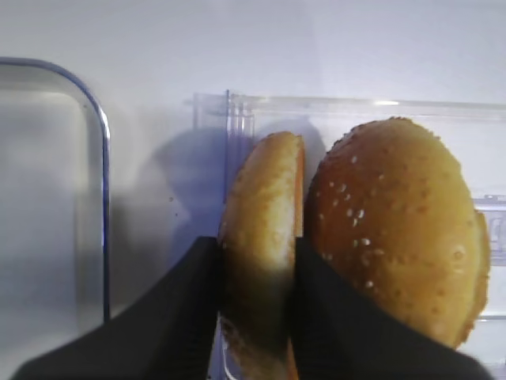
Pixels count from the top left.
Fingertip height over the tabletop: 7.8 centimetres.
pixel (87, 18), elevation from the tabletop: 0.0 centimetres.
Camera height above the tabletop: 19.5 centimetres.
